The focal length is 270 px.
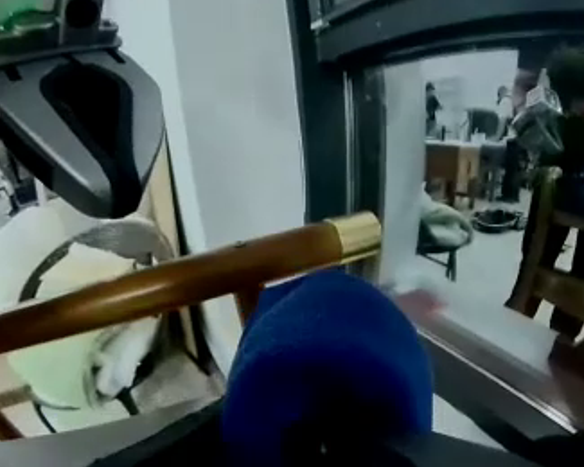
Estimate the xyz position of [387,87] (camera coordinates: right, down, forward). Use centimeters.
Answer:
(25.3, -38.5, 67.4)

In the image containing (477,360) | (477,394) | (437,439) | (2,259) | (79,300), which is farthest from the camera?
(2,259)

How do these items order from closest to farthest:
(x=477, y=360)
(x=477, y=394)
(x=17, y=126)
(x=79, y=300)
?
(x=17, y=126) < (x=79, y=300) < (x=477, y=394) < (x=477, y=360)

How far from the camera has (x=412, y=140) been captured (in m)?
0.793

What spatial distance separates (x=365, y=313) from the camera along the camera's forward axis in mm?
92

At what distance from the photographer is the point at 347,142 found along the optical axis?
2.116ft

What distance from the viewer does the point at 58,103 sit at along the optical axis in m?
0.095

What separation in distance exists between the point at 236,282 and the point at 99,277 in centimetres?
67.0

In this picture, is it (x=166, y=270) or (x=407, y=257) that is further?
(x=407, y=257)

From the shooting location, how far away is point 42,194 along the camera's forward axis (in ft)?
3.886

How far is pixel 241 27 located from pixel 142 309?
0.563 metres

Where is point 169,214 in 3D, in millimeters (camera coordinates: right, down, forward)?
(-400, -69, 841)

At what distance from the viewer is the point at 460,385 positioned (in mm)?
435

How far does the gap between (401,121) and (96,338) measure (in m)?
0.940

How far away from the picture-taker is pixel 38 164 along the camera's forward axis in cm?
8.7

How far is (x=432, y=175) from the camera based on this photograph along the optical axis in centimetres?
324.1

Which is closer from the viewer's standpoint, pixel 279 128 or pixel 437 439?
pixel 437 439

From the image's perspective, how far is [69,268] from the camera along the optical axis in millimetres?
605

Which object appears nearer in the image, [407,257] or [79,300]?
[79,300]

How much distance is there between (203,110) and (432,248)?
1066 mm

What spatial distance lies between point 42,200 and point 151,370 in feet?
4.388

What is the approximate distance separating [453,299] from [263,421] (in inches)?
33.18

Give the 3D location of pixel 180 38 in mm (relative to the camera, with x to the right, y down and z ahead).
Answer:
(-188, -359, 417)
